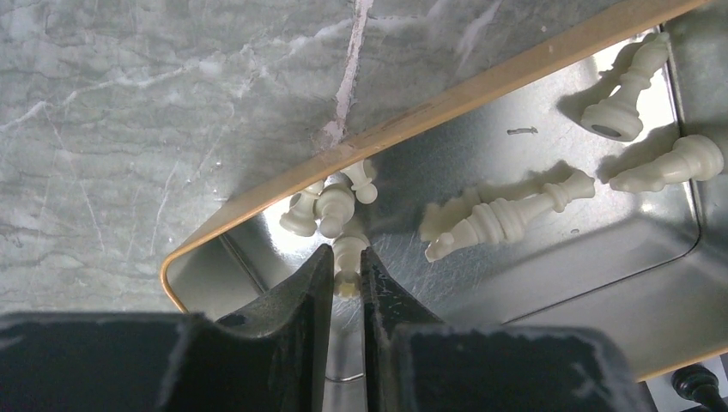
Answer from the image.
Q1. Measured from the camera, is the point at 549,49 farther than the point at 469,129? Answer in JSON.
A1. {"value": false}

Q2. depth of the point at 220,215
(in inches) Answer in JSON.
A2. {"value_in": 5.4}

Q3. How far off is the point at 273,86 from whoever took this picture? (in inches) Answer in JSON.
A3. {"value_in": 5.7}

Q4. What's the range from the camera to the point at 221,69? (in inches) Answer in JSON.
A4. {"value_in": 5.6}

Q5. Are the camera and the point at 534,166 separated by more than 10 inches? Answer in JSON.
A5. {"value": false}

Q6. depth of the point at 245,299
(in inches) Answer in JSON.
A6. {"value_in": 6.4}

